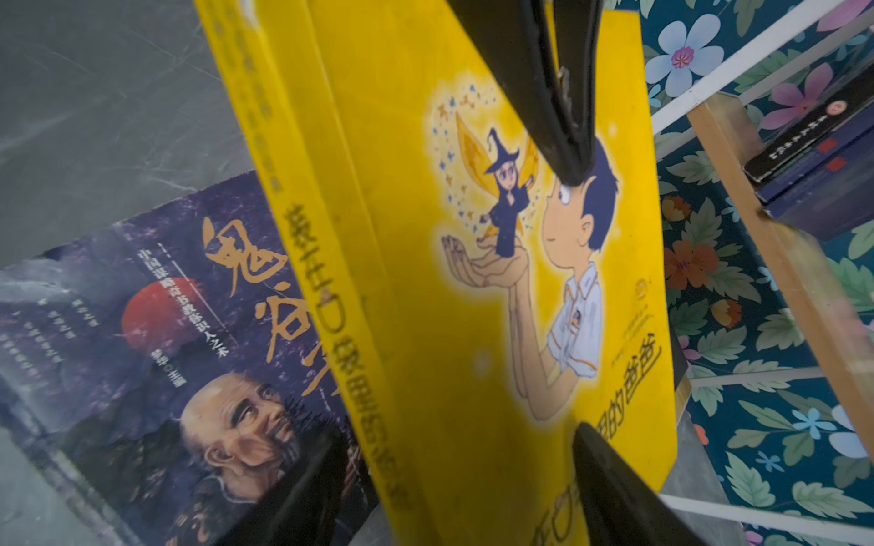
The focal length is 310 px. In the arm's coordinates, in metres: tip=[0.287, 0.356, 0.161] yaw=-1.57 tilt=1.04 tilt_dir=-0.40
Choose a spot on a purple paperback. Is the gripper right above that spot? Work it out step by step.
Purple paperback: pixel (168, 387)
Spot straight below the gripper: (453, 438)
Error right in the image ≈ -0.087 m
Error up in the image ≈ 0.019 m
Image right, in the arm's axes = (cos(yaw), sin(yaw)) = (cos(-1.57), sin(-1.57)) = (0.001, -1.000)
Image up, in the arm's axes = (-sin(yaw), cos(yaw)) = (1.000, 0.001)
Move = error right · image right + error up · image up = -0.087 · (0.001, -1.000) + 0.019 · (1.000, 0.001) = (0.019, 0.087) m
Goal = tip + move = (0.287, 0.356) + (0.019, 0.087) = (0.306, 0.443) m
Distance to move = √(0.019² + 0.087²) = 0.089 m
Lined up (within 0.02 m)? 0.089 ≥ 0.02, so no
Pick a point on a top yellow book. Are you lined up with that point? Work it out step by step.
Top yellow book: pixel (480, 277)
Spot straight below the gripper: (453, 438)
Error right in the image ≈ -0.014 m (as if seen from straight overhead; perspective puts the point's pixel right of the landing spot)
Error up in the image ≈ 0.035 m
Image right, in the arm's axes = (cos(yaw), sin(yaw)) = (cos(-1.57), sin(-1.57)) = (0.001, -1.000)
Image up, in the arm's axes = (-sin(yaw), cos(yaw)) = (1.000, 0.001)
Move = error right · image right + error up · image up = -0.014 · (0.001, -1.000) + 0.035 · (1.000, 0.001) = (0.035, 0.014) m
Goal = tip + move = (0.287, 0.356) + (0.035, 0.014) = (0.322, 0.370) m
Distance to move = √(0.035² + 0.014²) = 0.038 m
Lined up (within 0.02 m)? 0.038 ≥ 0.02, so no
